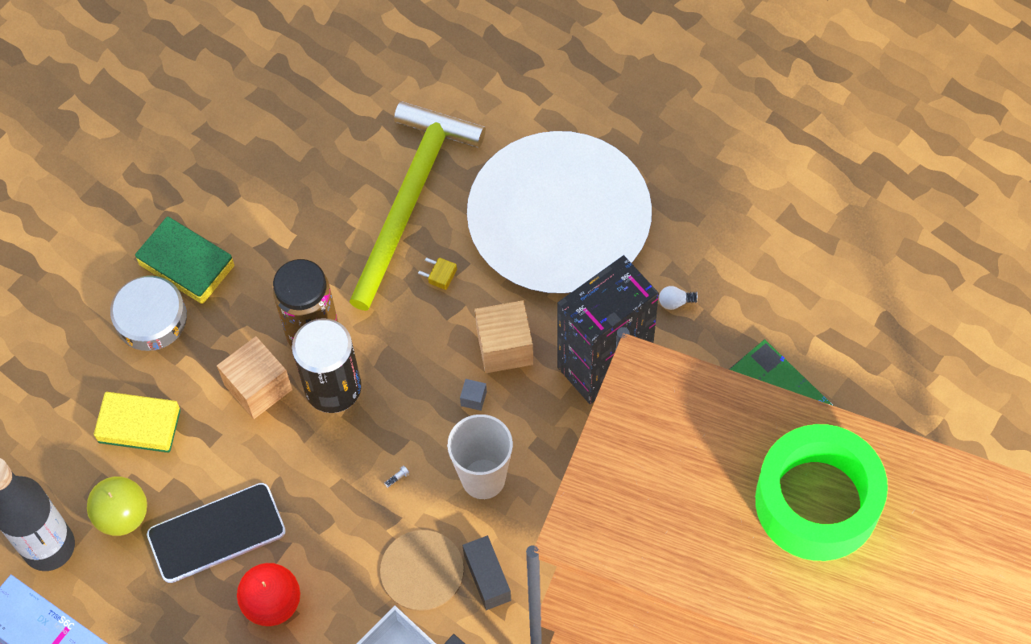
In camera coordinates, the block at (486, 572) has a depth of 2.07 meters.
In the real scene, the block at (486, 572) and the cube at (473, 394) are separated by 0.22 meters, point to point.
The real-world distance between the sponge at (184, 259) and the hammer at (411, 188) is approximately 0.28 meters.
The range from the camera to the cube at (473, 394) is 2.18 meters.
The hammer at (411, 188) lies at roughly 2.30 meters from the camera.
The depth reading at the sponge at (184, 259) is 2.26 meters.
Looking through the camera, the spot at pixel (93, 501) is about 2.10 meters away.
